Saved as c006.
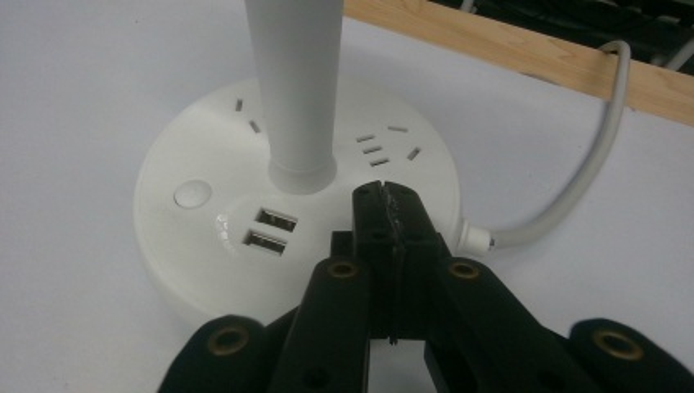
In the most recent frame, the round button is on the left.
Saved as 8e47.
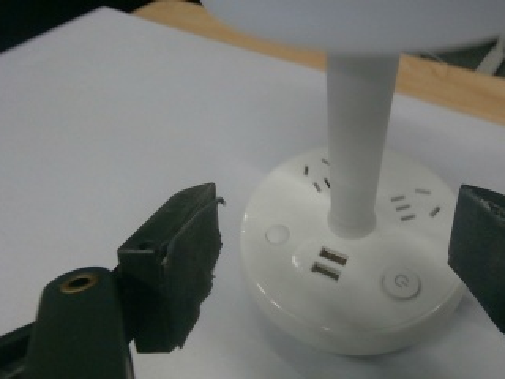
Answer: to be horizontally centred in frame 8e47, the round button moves left.
